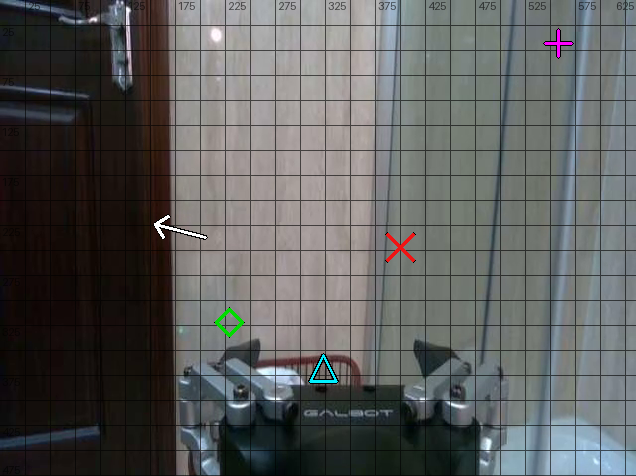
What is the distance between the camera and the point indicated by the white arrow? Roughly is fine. 69 cm.
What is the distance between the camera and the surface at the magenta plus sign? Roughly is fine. 44 cm.
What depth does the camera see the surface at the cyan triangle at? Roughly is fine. 82 cm.
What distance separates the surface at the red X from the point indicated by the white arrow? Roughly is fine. 56 cm.
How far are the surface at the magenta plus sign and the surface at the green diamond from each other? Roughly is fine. 73 cm.
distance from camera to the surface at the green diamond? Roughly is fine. 78 cm.
